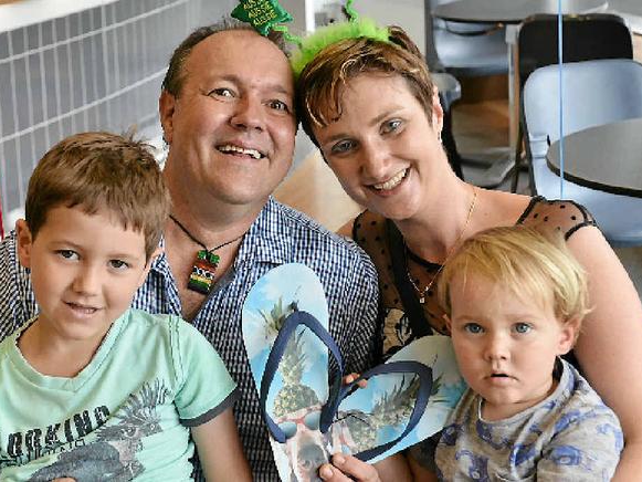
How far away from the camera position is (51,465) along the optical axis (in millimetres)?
1736

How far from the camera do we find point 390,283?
6.91 ft

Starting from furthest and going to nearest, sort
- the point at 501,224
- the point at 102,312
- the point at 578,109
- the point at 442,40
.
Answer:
the point at 442,40, the point at 578,109, the point at 501,224, the point at 102,312

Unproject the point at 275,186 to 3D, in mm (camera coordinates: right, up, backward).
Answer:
(-80, 96, -2047)

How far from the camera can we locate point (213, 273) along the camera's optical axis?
206 cm

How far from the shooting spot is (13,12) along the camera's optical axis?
3.32m

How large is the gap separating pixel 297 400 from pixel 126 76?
7.98ft

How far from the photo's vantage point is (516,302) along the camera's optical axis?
1682 millimetres

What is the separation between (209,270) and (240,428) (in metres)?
0.28

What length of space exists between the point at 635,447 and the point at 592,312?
0.22m

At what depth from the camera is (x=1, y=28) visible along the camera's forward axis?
10.8ft

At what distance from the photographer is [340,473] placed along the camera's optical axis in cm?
185

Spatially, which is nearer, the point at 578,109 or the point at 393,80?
the point at 393,80

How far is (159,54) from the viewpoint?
14.3 ft

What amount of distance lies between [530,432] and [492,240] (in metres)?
0.29

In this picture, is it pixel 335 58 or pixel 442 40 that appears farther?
pixel 442 40

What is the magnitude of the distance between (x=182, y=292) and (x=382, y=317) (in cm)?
36

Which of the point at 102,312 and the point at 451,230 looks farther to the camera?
the point at 451,230

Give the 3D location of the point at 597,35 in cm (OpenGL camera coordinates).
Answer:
(121, 90, -511)

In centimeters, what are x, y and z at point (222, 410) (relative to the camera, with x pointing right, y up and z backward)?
(-15, -27, -182)

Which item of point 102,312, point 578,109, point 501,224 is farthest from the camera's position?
point 578,109

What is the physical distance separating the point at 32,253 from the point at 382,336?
2.29ft

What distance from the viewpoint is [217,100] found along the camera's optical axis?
2.05 m
